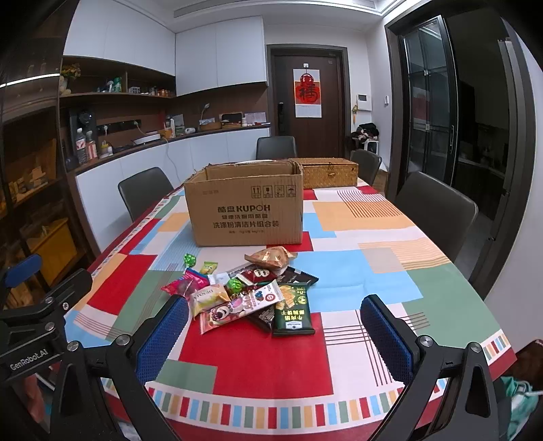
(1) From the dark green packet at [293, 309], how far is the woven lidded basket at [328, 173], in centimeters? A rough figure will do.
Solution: 61 centimeters
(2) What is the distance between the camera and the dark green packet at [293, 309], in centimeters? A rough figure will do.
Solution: 26 centimeters
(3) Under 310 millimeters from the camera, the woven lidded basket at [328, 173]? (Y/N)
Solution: N
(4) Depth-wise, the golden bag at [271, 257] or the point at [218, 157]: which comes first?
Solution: the golden bag at [271, 257]
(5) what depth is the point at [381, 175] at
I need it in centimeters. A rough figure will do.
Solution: 196 centimeters
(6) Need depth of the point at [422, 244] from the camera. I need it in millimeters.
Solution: 403 millimeters
